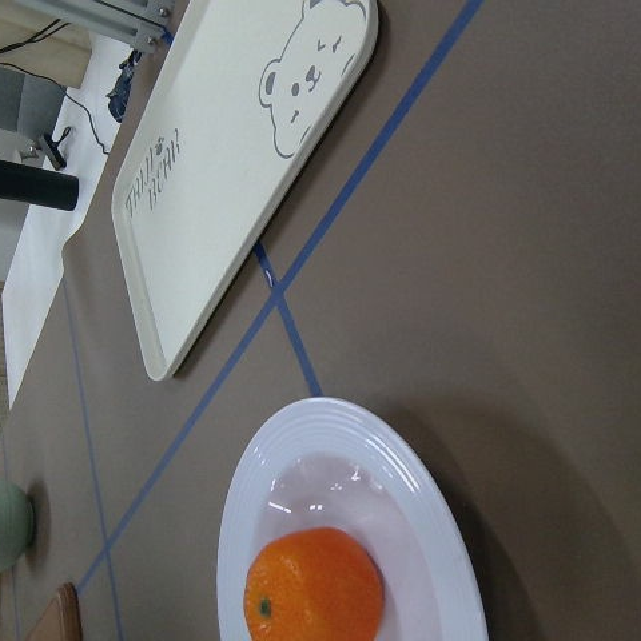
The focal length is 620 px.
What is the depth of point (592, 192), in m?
0.259
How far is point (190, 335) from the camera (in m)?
0.506
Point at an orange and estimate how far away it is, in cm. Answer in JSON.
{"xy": [313, 584], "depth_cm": 29.5}
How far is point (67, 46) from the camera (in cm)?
121.4
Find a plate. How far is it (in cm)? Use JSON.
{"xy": [325, 464], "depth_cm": 33.2}
